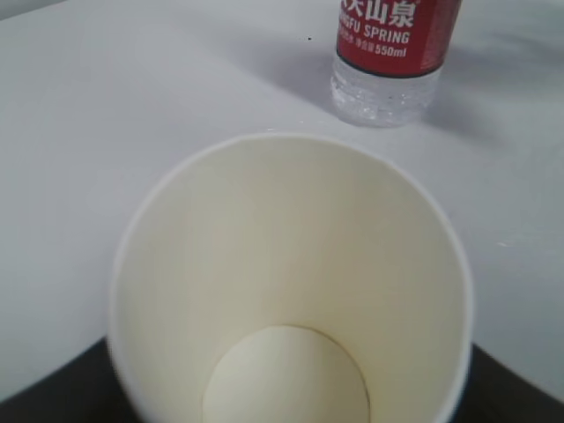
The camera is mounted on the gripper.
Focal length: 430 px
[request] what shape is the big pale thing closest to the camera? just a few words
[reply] round, with a smaller circle inside
[request] The cup seen at (291, 282) and pixel (41, 173): distance, in cm? Use a full sentence.
[reply] Pixel (41, 173) lies at a distance from the cup seen at (291, 282) of about 14.3 cm.
[request] camera to the cup seen at (291, 282) distance pls
(Unit: cm) Use a full sentence.
[reply] In camera coordinates, the cup seen at (291, 282) has a depth of 13.7 cm.
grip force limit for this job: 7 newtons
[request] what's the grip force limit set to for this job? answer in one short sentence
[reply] the grip force limit is 7 newtons.
[request] Looking at this photo, what's the depth of pixel (55, 274), in cm? Use a full sentence.
[reply] The depth of pixel (55, 274) is 16.7 cm.
[request] For this image, determine the depth of pixel (100, 145). (Unit: cm) Use a full sentence.
[reply] The camera's distance to pixel (100, 145) comes out to 22.5 cm.
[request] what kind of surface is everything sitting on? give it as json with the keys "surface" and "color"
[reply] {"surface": "smooth flat tabletop", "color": "light grey"}
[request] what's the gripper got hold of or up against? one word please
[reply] cup
